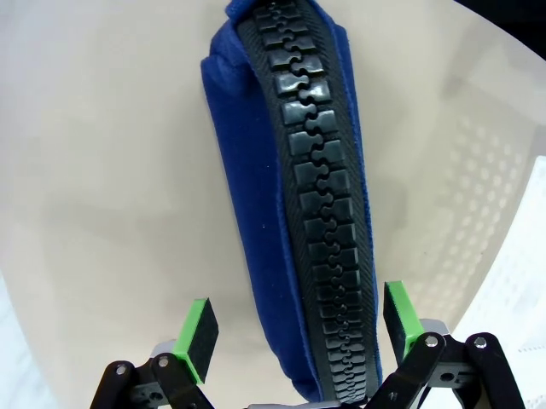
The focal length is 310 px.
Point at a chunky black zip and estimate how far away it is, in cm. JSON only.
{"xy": [287, 40], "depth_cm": 7.5}
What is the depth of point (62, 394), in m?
0.28
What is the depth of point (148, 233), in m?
0.19
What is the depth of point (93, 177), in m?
0.18
